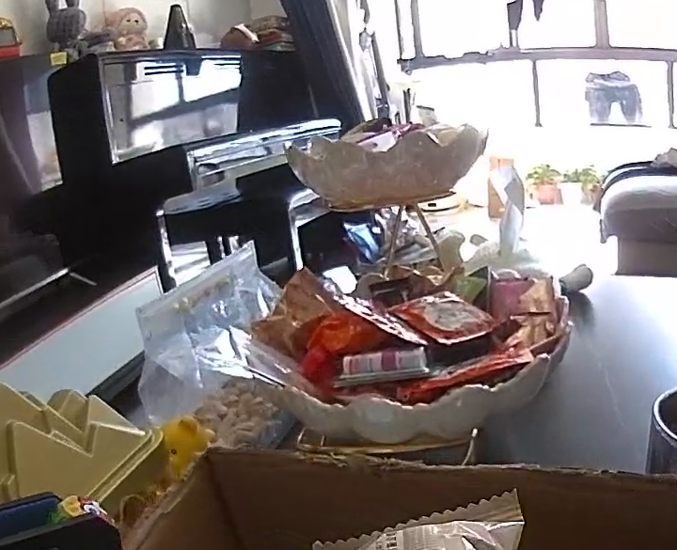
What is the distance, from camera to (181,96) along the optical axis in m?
2.064

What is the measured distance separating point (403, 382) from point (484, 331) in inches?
3.61

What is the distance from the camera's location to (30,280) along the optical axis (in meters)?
1.727

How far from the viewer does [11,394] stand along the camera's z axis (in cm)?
33.5

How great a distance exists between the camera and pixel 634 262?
1.676 m

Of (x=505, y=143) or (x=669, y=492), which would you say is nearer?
(x=669, y=492)

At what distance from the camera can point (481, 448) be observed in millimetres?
483

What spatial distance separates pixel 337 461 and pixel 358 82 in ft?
8.580

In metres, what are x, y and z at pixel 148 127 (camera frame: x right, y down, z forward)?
(-0.661, -0.533, 1.893)

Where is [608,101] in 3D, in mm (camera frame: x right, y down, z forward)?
(1777, -1322, 3652)

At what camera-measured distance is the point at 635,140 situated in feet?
11.721

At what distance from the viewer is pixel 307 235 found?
7.252ft

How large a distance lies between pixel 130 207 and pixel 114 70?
0.458 meters

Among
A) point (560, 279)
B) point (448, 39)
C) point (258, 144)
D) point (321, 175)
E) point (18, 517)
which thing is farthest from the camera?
point (448, 39)

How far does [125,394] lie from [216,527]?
1.524 metres

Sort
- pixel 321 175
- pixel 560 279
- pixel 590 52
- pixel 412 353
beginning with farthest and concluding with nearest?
pixel 590 52 > pixel 560 279 > pixel 321 175 > pixel 412 353

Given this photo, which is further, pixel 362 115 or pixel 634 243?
pixel 362 115

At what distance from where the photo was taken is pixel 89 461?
0.354 meters

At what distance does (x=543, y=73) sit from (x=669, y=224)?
2.601m

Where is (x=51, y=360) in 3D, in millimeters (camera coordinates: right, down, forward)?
(-736, 165, 1342)

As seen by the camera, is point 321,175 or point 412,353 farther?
point 321,175

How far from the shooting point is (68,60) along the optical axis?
168.9 cm

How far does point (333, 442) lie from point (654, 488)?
0.273 m
